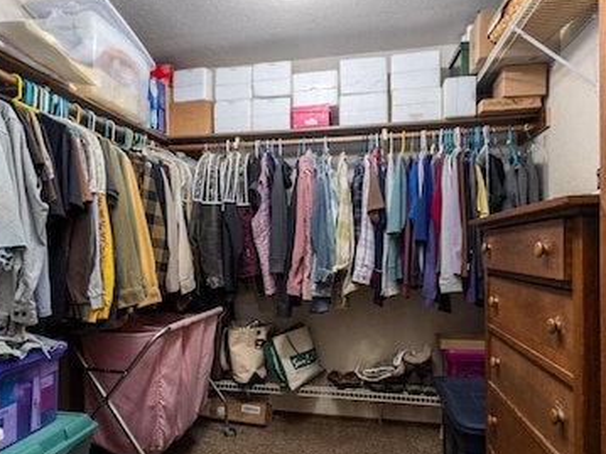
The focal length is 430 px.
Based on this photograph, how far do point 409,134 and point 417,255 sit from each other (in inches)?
27.3

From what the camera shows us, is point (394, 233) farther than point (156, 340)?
Yes

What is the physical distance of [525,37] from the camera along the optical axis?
1.78 m

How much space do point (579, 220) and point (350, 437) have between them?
72.7 inches

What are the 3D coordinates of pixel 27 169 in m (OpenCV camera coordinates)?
(-0.82, -0.17, 1.24)

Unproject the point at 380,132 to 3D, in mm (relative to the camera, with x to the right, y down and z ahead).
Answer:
(414, -510, 2464)

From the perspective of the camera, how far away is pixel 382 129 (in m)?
2.44

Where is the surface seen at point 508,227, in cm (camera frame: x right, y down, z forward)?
(56, 1, 124)

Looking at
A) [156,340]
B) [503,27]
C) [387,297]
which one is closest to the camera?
[156,340]

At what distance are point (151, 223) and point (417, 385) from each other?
1707 mm

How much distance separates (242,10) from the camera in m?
2.27

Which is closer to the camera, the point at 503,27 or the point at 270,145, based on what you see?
the point at 503,27

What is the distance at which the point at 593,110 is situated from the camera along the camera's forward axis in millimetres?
1780

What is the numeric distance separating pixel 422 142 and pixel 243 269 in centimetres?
118

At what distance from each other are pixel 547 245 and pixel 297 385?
177 cm

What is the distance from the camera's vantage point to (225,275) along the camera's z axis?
7.32 feet

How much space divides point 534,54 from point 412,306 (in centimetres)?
142

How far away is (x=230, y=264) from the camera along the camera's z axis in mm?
2242

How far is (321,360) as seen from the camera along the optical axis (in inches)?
106

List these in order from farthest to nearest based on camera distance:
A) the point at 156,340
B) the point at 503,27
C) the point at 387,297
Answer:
the point at 387,297, the point at 503,27, the point at 156,340

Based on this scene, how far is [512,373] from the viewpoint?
120 cm

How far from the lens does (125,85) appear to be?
6.80ft

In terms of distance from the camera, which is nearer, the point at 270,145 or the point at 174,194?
the point at 174,194
